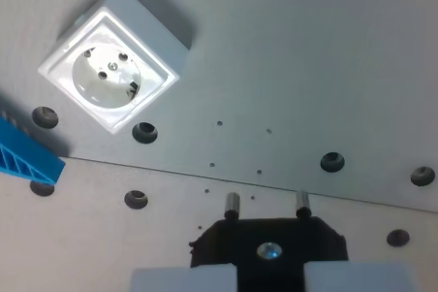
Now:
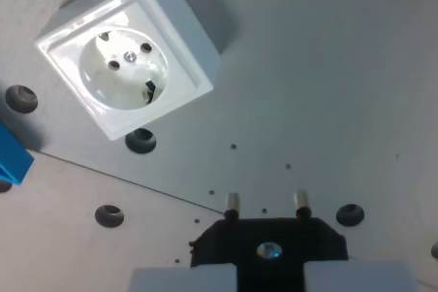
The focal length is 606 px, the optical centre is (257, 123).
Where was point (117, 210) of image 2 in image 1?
[142, 195]
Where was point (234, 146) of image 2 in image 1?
[220, 123]
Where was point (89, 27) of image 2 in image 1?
[73, 49]
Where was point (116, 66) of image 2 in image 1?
[104, 75]
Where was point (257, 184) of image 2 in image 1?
[247, 151]
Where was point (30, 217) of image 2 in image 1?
[75, 212]
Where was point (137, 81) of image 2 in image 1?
[123, 83]
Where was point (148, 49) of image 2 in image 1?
[125, 57]
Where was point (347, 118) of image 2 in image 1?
[306, 81]
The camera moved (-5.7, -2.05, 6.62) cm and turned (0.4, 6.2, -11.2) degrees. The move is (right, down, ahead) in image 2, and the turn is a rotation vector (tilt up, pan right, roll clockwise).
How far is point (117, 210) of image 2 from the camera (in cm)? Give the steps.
In image 1: (142, 195)
Lens distortion: small
Corrected for the turn = (142, 195) rotated by (-0.4, -6.2, 11.2) degrees = (60, 170)
Disparity in x = 60 - 117 = -57 px
Pixels from centre = 60 - 257 = -197 px
Depth = (focal length * move right - pixels from centre * move ahead) / disparity = (606 * (-5.7) - (-197) * 6.62) / (-57) = (-3454.2 - (-1304.14)) / (-57) = -2150.06 / (-57) = 37.7 cm
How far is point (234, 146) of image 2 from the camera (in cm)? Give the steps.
In image 1: (220, 123)
Lens distortion: small
Corrected for the turn = (220, 123) rotated by (-0.4, -6.2, 11.2) degrees = (154, 114)
Disparity in x = 154 - 234 = -80 px
Pixels from centre = 154 - 257 = -103 px
Depth = (focal length * move right - pixels from centre * move ahead) / disparity = (606 * (-5.7) - (-103) * 6.62) / (-80) = (-3454.2 - (-681.86)) / (-80) = -2772.34 / (-80) = 34.7 cm
